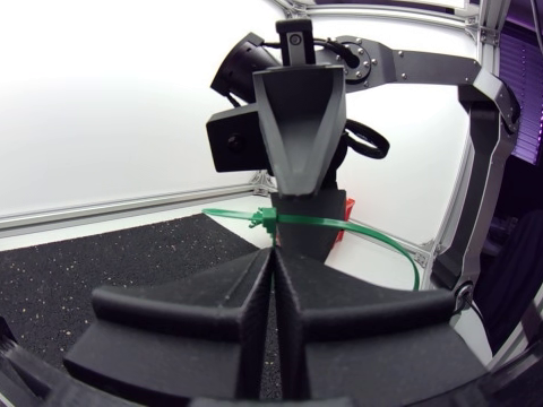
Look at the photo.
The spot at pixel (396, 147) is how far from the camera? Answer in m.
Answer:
0.726
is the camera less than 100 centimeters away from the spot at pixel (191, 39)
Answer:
yes
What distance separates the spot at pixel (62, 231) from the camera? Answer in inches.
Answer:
17.7
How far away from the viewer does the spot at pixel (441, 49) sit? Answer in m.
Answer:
0.557
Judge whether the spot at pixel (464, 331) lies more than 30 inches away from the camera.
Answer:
no
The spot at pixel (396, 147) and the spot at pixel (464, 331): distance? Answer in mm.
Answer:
572
